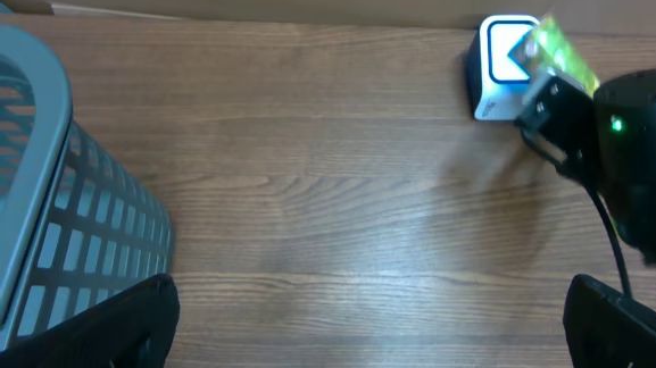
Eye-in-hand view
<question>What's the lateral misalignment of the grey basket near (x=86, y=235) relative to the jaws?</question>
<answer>0.198 m left.</answer>
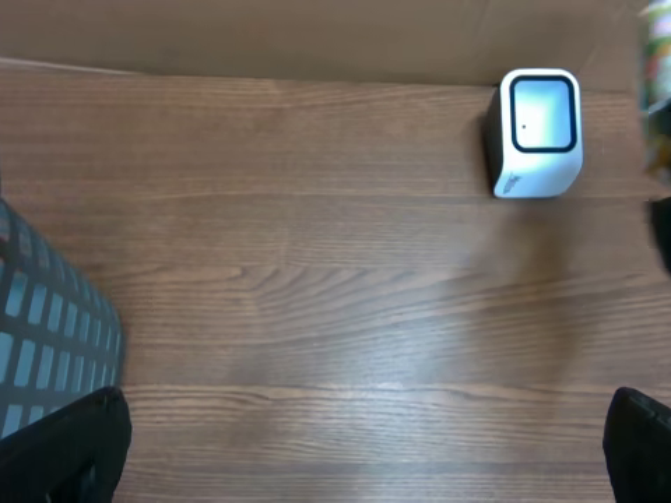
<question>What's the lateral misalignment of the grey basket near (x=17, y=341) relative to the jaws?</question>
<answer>0.198 m left.</answer>
